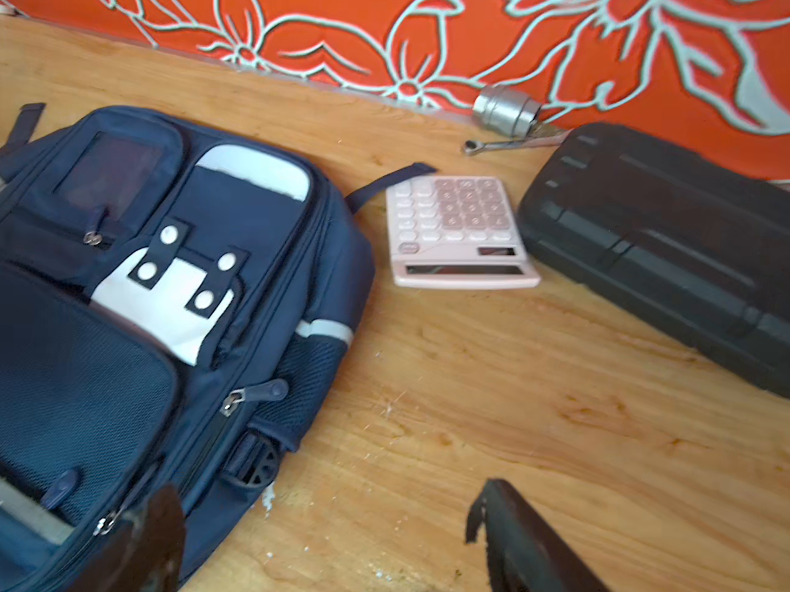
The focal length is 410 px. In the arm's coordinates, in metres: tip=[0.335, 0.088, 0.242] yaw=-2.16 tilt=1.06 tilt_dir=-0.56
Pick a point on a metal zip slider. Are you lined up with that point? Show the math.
Metal zip slider: at (272, 390)
Going straight down, the gripper lands at: (346, 540)
Error right in the image ≈ -0.049 m
Error up in the image ≈ 0.082 m
Image right, in the arm's axes = (cos(yaw), sin(yaw)) = (cos(-2.16), sin(-2.16)) = (-0.556, -0.831)
Image up, in the arm's axes = (-sin(yaw), cos(yaw)) = (0.831, -0.556)
Move = error right × image right + error up × image up = -0.049 × (-0.556, -0.831) + 0.082 × (0.831, -0.556) = (0.095, -0.005) m
New position = tip + move = (0.335, 0.088) + (0.095, -0.005) = (0.430, 0.083) m
Distance to move = √(0.095² + (-0.005)²) = 0.095 m
Lined up (within 0.02 m)? 0.095 ≥ 0.02, so no
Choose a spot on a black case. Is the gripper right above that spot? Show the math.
Black case: at (750, 273)
Going straight down, the gripper lands at: (346, 540)
Error right in the image ≈ 0.298 m
Error up in the image ≈ 0.150 m
Image right, in the arm's axes = (cos(yaw), sin(yaw)) = (cos(-2.16), sin(-2.16)) = (-0.556, -0.831)
Image up, in the arm's axes = (-sin(yaw), cos(yaw)) = (0.831, -0.556)
Move = error right × image right + error up × image up = 0.298 × (-0.556, -0.831) + 0.150 × (0.831, -0.556) = (-0.041, -0.331) m
New position = tip + move = (0.335, 0.088) + (-0.041, -0.331) = (0.294, -0.243) m
Distance to move = √((-0.041)² + (-0.331)²) = 0.334 m
Lined up (within 0.02 m)? 0.334 ≥ 0.02, so no
